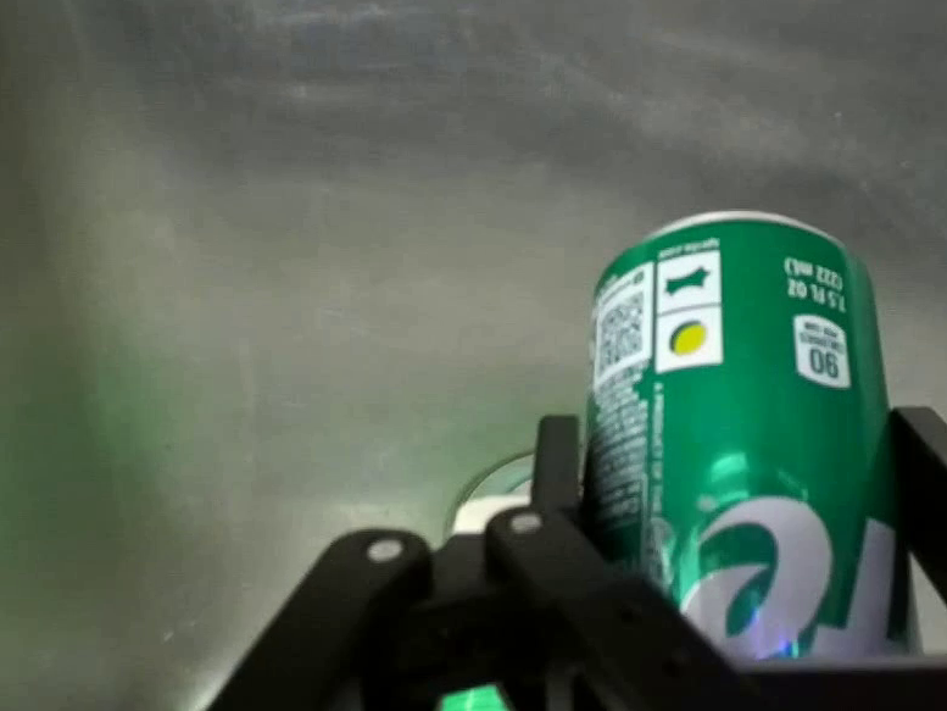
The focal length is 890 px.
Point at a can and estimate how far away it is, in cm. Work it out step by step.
Position in the image: (740, 382)
Edge pixels: (587, 446), (888, 429)
Span in the image = √((888 − 587)² + (446 − 429)²) = 301 px
Actual span ≈ 5.0 cm
Distance from the camera = focal length × actual span / span in the image = 890 × 5.0 / 301 = 14.8 cm
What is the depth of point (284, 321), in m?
0.29
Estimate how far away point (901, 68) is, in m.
0.23
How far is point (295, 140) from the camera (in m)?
0.25
